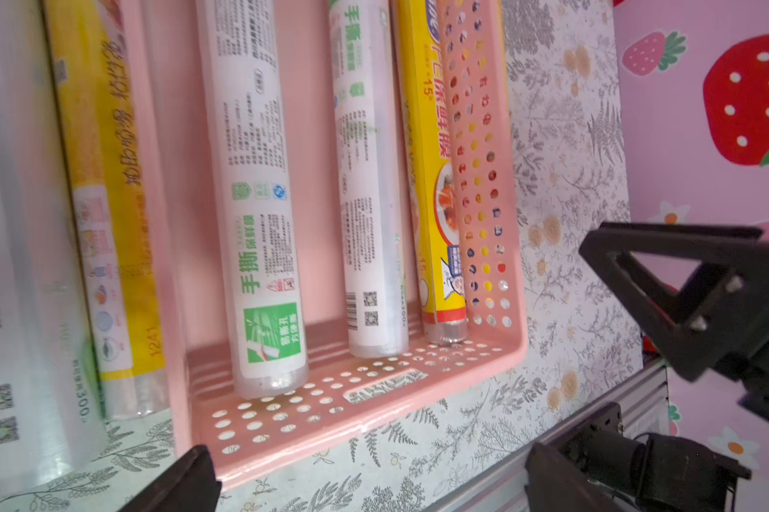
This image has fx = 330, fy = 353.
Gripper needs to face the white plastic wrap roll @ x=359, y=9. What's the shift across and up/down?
Left: 0.5 in, up: 5.5 in.
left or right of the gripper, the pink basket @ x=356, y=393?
Left.
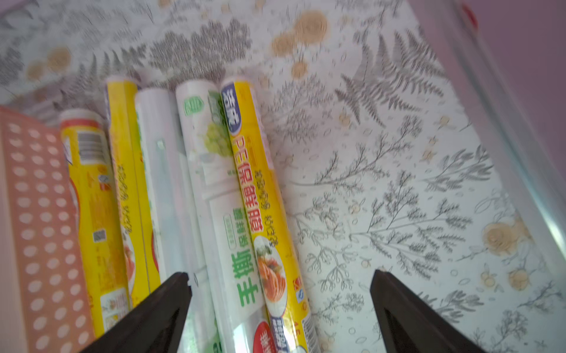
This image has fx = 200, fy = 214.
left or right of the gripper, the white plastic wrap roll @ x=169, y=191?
Left.
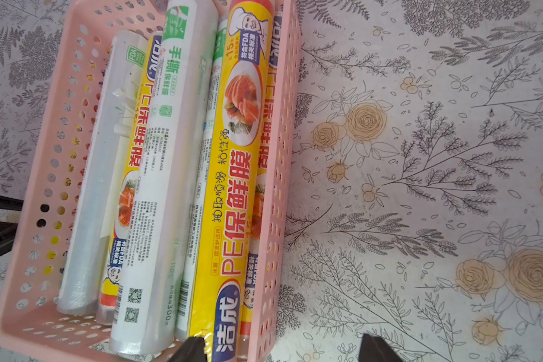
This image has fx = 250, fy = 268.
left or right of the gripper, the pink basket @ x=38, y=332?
Left.
